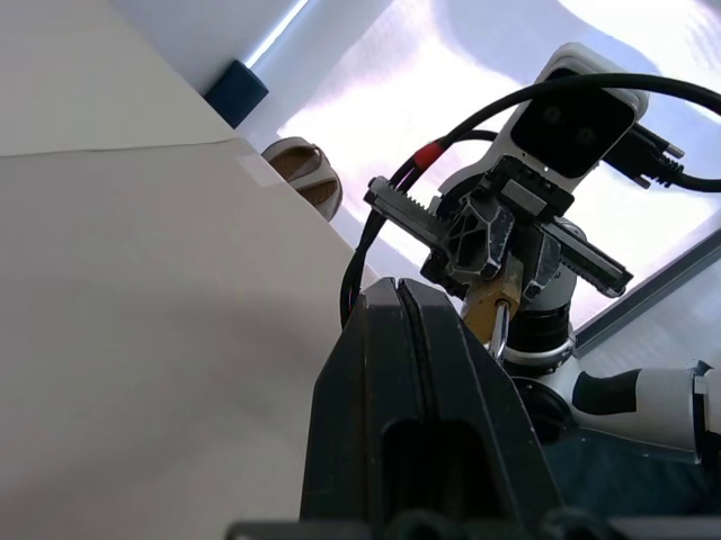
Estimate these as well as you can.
camera range to the point at x=620, y=389: 34.3 cm
foreground pick, the point at x=143, y=154 vs the point at x=63, y=309: The point at x=63, y=309
measured depth of the point at x=166, y=277: 30.2 cm
